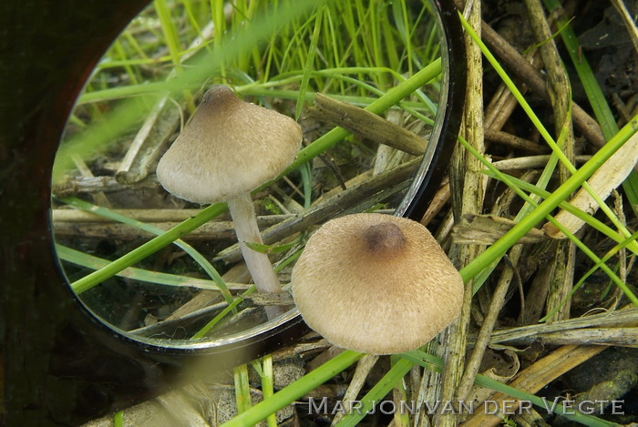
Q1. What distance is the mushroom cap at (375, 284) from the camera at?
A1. Approximately 5 in.

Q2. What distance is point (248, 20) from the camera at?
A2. Approximately 6 in.

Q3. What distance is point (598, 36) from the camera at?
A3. Approximately 7 in.

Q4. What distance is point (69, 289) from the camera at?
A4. Approximately 5 in.

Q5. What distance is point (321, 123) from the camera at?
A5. Approximately 6 in.

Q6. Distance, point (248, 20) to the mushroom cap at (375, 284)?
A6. I'd say 2 in.

